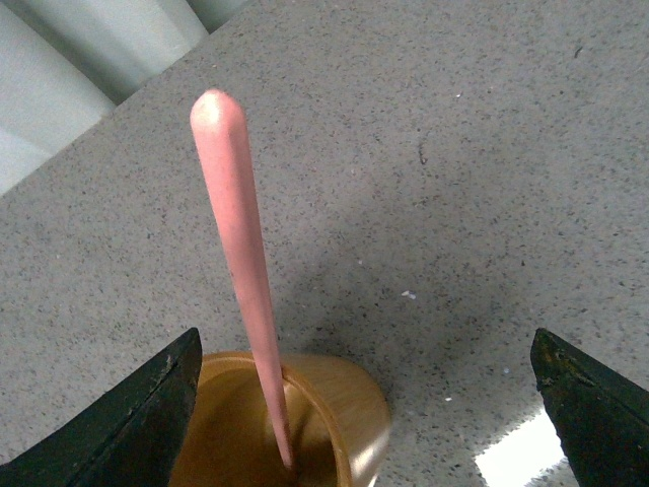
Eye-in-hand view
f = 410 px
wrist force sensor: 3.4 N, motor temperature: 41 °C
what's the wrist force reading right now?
3.4 N
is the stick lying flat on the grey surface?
no, it's standing in the cup
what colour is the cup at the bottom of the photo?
golden brown
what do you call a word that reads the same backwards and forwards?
a palindrome
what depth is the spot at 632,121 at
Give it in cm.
25.1 centimetres.
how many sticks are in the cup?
there's just one stick in the cup.
